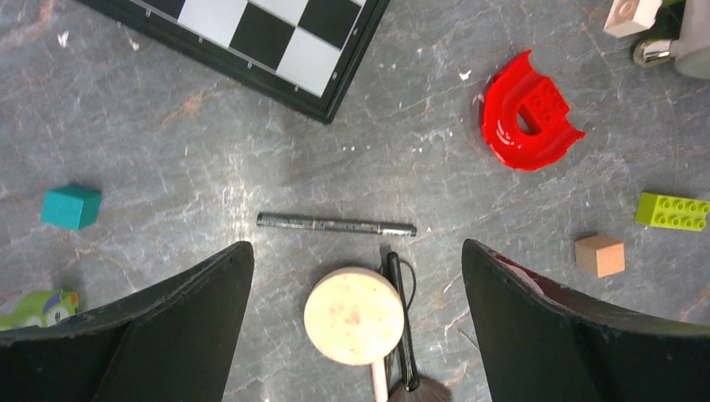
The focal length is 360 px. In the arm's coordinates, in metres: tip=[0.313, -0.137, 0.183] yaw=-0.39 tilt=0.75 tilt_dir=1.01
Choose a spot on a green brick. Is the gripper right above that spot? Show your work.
Green brick: pixel (671, 213)
Where the gripper would land: (327, 195)
Offset right in the image ≈ 0.343 m
Offset up in the image ≈ -0.025 m
Image right, in the arm's axes = (cos(yaw), sin(yaw)) = (cos(-0.39), sin(-0.39)) = (0.925, -0.380)
Image up, in the arm's axes = (-sin(yaw), cos(yaw)) = (0.380, 0.925)
Move = offset right × image right + offset up × image up = 0.343 × (0.925, -0.380) + (-0.025) × (0.380, 0.925) = (0.308, -0.153) m
Target = tip + move = (0.313, -0.137) + (0.308, -0.153) = (0.621, -0.290) m
Distance to move = √(0.308² + (-0.153)²) = 0.344 m
Lined up (within 0.02 m)? 0.344 ≥ 0.02, so no
